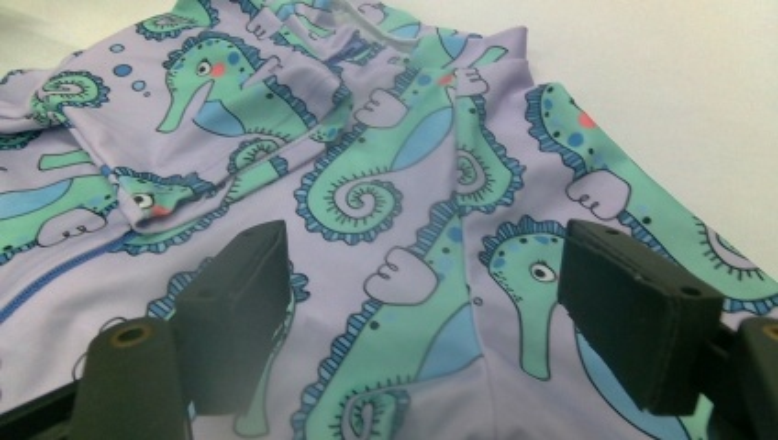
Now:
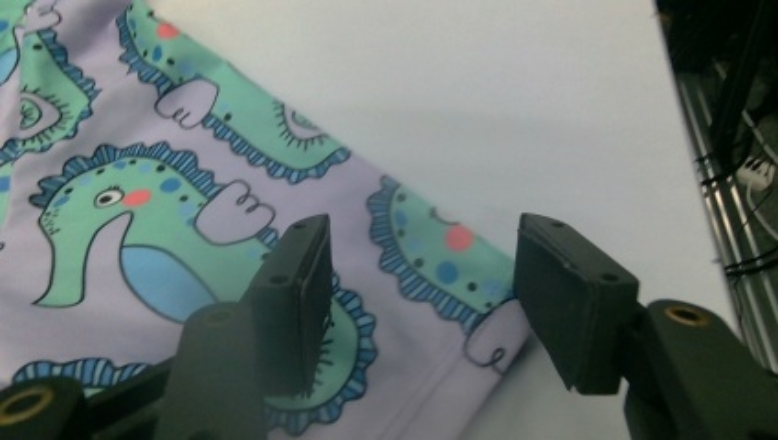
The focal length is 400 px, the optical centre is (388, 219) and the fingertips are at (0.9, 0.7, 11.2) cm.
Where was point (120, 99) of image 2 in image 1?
[543, 176]
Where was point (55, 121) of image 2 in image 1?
[484, 183]
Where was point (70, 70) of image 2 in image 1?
[486, 134]
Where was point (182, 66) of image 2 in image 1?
[597, 157]
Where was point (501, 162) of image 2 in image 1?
out of view
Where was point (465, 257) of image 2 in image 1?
out of view
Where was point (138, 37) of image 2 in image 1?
[551, 118]
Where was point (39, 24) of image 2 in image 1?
[471, 90]
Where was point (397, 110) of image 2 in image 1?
out of view
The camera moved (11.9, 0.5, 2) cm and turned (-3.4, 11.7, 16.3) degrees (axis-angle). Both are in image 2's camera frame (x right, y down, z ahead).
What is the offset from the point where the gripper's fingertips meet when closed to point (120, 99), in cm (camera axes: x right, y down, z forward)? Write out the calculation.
Same point in image 1: (543, 176)
Lens distortion: small
Corrected for the turn = (543, 176) rotated by (3.4, -11.7, -16.3) degrees = (436, 126)
Parallax in x = 436 - 120 = 316 px
Pixels from centre = 436 - 388 = 48 px
Depth = (focal length × move right - pixels from centre × move ahead) / parallax = (400 × 11.9 - 48 × 2) / 316 = (4760 - 96) / 316 = 4664 / 316 = 14.8 cm
Right of the camera ≈ -10.1 cm
Down from the camera ≈ -4.4 cm
Offset = (right, down, depth) - fingertips = (-10.1, -4.4, 14.8) - (0.9, 0.7, 11.2) = (-11.0, -5.1, 3.6) cm
Between the fingers? no
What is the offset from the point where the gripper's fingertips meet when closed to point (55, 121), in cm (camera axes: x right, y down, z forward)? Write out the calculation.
Same point in image 1: (484, 183)
Lens distortion: small
Corrected for the turn = (484, 183) rotated by (3.4, -11.7, -16.3) degrees = (385, 147)
Parallax in x = 385 - 55 = 330 px
Pixels from centre = 385 - 388 = -3 px
Depth = (focal length × move right - pixels from centre × move ahead) / parallax = (400 × 11.9 - (-3) × 2) / 330 = (4760 - (-6)) / 330 = 4766 / 330 = 14.4 cm
Right of the camera = (x - centre x) × depth / focal length = (55 - 388) × 14.4 / 400 = -12.0 cm
Down from the camera = (y - centre y) × depth / focal length = (121 - 219) × 14.4 / 400 = -3.5 cm
Offset = (right, down, depth) - fingertips = (-12.0, -3.5, 14.4) - (0.9, 0.7, 11.2) = (-12.9, -4.2, 3.2) cm
Between the fingers? no
